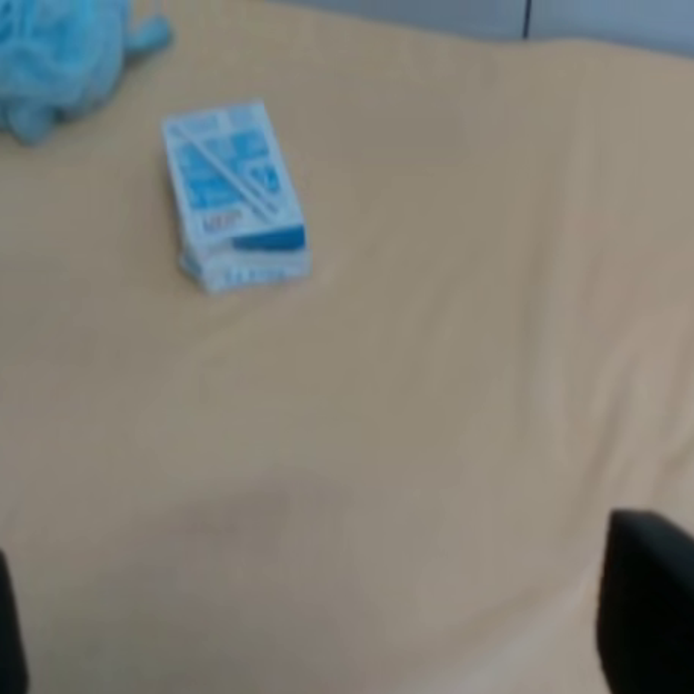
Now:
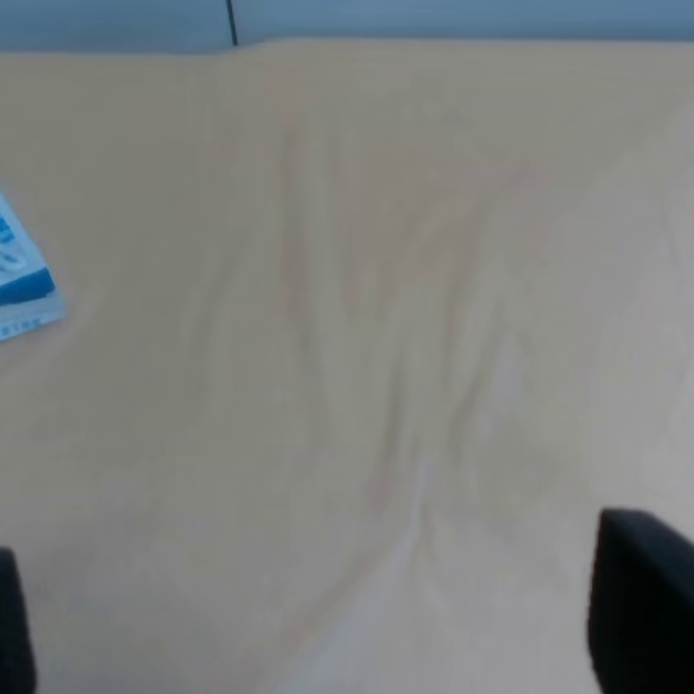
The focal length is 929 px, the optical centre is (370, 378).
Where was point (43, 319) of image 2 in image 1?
[287, 272]
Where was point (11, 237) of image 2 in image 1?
[277, 188]
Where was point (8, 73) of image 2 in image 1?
[306, 30]
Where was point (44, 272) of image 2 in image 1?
[299, 228]
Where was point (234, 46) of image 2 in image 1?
[524, 39]
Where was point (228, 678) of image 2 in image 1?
[385, 660]
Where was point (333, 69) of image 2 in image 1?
[622, 78]
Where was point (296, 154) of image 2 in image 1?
[565, 158]
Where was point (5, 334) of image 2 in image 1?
[251, 279]
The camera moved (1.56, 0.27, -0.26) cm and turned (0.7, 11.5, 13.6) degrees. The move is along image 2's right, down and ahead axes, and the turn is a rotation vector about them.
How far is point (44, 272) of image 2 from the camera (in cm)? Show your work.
Match in image 1: (299, 228)
Lens distortion: small
Corrected for the turn = (299, 228) rotated by (-0.7, -11.5, -13.6) degrees = (74, 278)
Parallax in x = 74 - 44 = 30 px
Pixels from centre = 74 - 370 = -296 px
Depth = (focal length * move right - pixels from centre * move ahead) / parallax = (929 * 1.56 - (-296) * (-0.26)) / 30 = (1449.24 - 76.96) / 30 = 1372.28 / 30 = 45.7 cm
